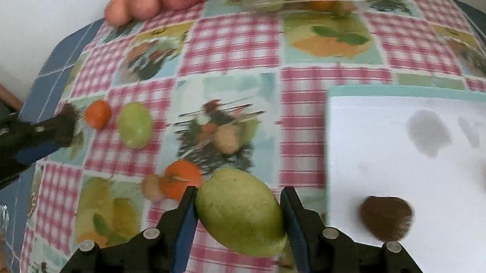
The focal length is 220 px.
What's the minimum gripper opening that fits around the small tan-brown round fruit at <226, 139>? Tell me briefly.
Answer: I'd say 2.2 cm.
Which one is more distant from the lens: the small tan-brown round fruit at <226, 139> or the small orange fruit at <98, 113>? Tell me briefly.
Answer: It would be the small orange fruit.
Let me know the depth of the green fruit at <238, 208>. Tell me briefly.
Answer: Maybe 9.6 cm.
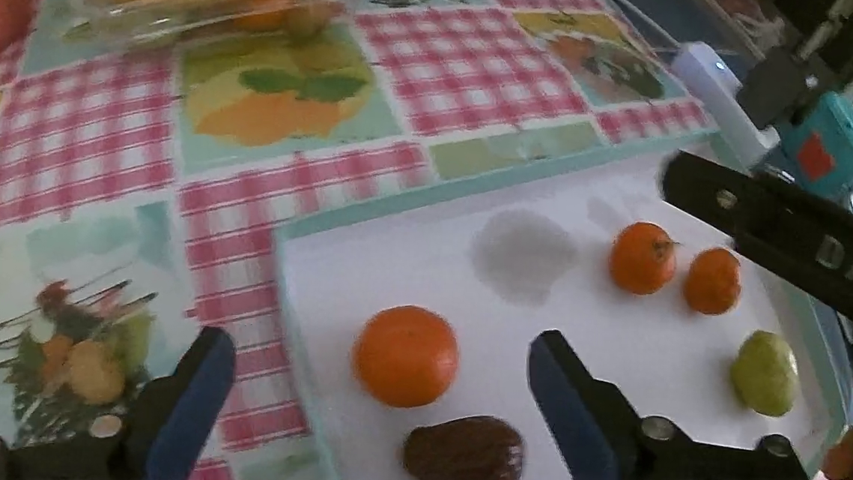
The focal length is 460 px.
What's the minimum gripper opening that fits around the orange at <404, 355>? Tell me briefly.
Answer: I'd say 3.7 cm.
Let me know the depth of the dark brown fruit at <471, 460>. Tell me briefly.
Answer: Maybe 14.0 cm.
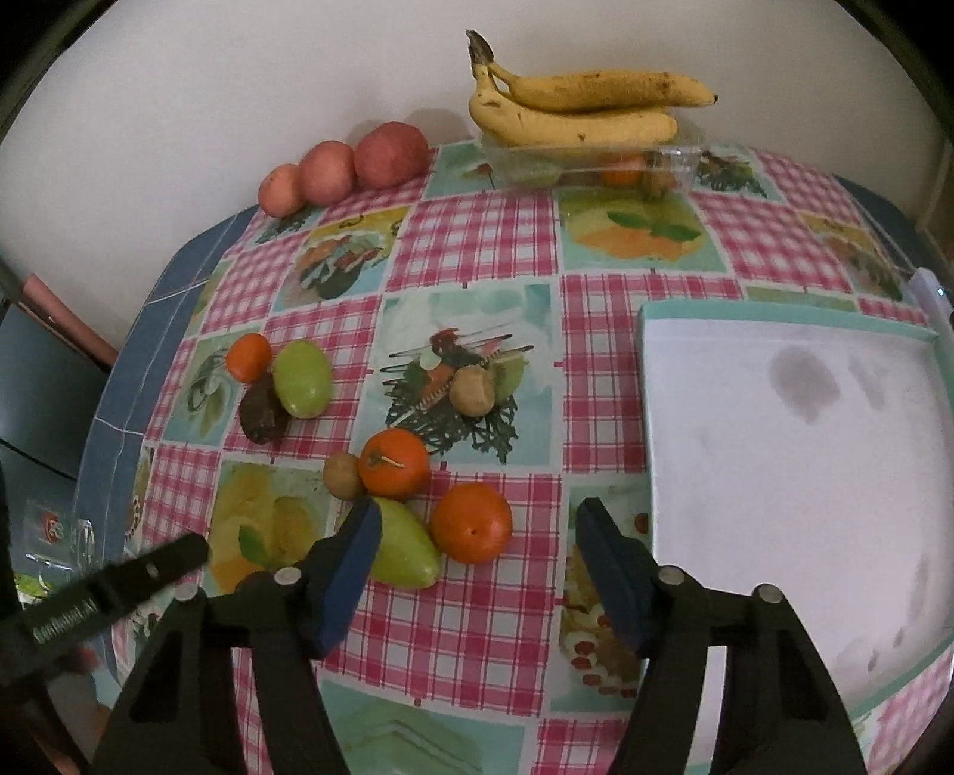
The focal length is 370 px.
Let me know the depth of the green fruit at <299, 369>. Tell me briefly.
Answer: Maybe 20.1 cm.
